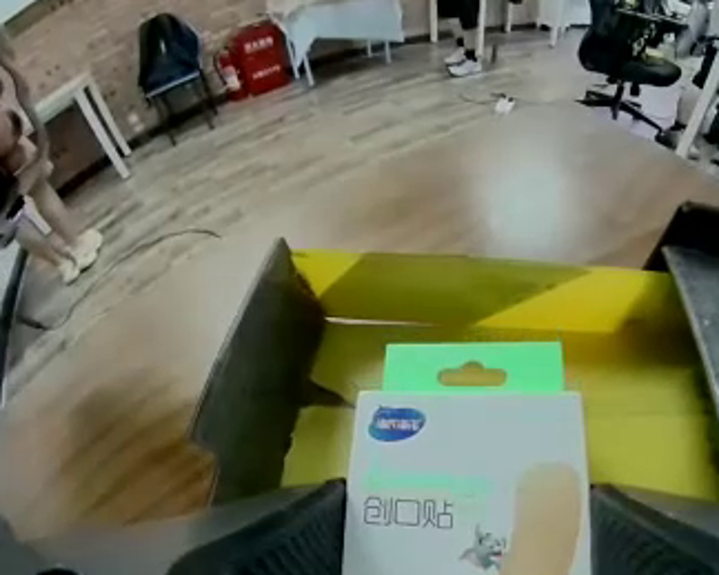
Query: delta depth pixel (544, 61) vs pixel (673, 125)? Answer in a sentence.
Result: The depth gap between pixel (673, 125) and the farther pixel (544, 61) is 0.97 meters.
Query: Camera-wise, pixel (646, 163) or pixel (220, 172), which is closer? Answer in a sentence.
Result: In the depth comparison of pixel (646, 163) and pixel (220, 172), the closer one is pixel (646, 163).
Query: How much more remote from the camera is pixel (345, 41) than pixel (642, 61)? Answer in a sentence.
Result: Pixel (345, 41) is more remote from the camera than pixel (642, 61) by 1.36 meters.
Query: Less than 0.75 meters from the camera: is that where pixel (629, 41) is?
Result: no
